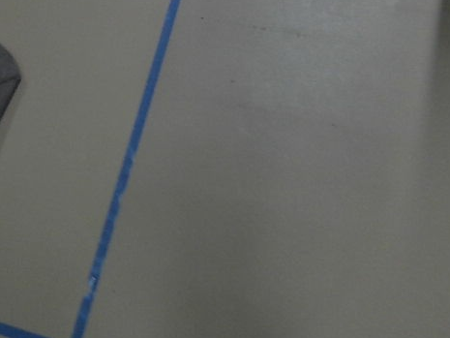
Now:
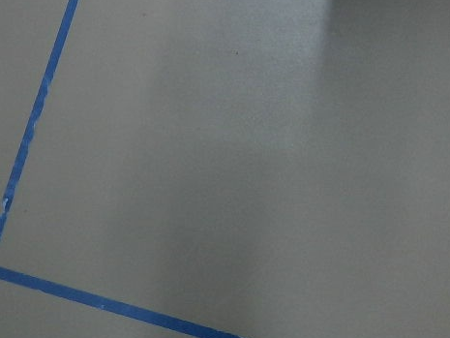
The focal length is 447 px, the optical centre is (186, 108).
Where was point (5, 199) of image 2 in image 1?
[91, 278]
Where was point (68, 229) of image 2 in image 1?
[160, 313]
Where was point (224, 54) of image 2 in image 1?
[319, 125]
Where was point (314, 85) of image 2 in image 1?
[418, 161]
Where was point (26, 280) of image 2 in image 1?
out of view
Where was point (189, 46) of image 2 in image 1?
[281, 115]
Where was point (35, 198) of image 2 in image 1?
[123, 278]
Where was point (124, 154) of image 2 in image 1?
[217, 232]
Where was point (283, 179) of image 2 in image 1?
[390, 264]
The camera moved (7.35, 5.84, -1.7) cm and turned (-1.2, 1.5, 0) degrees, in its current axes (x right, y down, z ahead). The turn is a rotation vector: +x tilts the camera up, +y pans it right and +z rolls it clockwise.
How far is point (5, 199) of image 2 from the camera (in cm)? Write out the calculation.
In image 1: (91, 278)
Lens distortion: small
Corrected for the turn = (91, 278) rotated by (1.2, -1.5, 0) degrees = (79, 268)
Parallax in x = 79 − 5 = 74 px
Pixels from centre = 79 − 186 = -107 px
Depth = (focal length × move right − pixels from centre × move ahead) ÷ parallax = (447 × 7.35 − (-107) × (-1.7)) ÷ 74 = (3285.45 − 181.9) ÷ 74 = 3103.55 ÷ 74 = 41.9 cm
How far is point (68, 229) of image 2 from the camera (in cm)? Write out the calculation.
In image 1: (160, 313)
Lens distortion: small
Corrected for the turn = (160, 313) rotated by (1.2, -1.5, 0) degrees = (149, 302)
Parallax in x = 149 − 68 = 81 px
Pixels from centre = 149 − 186 = -37 px
Depth = (focal length × move right − pixels from centre × move ahead) ÷ parallax = (447 × 7.35 − (-37) × (-1.7)) ÷ 81 = (3285.45 − 62.9) ÷ 81 = 3222.55 ÷ 81 = 39.8 cm
